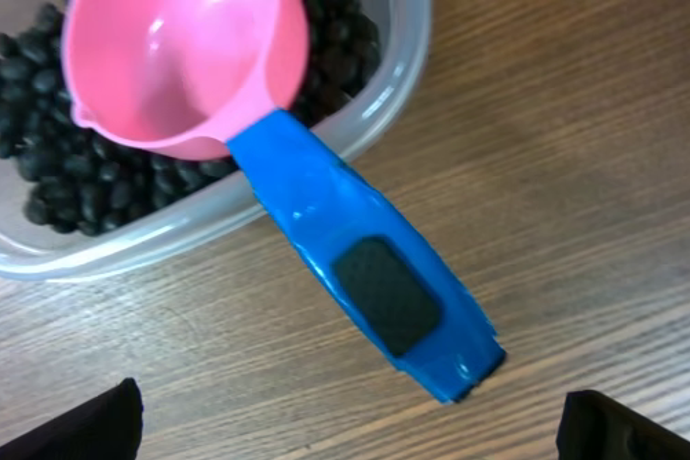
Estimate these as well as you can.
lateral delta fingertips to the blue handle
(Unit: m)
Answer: Right by 0.004 metres.
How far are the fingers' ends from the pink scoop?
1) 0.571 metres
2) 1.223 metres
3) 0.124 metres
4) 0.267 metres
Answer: 3)
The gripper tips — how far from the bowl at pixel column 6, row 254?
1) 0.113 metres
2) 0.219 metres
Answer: 1)
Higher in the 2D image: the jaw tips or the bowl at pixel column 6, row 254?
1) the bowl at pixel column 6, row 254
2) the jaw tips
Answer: 1)
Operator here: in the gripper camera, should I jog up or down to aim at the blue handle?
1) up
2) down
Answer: 1)
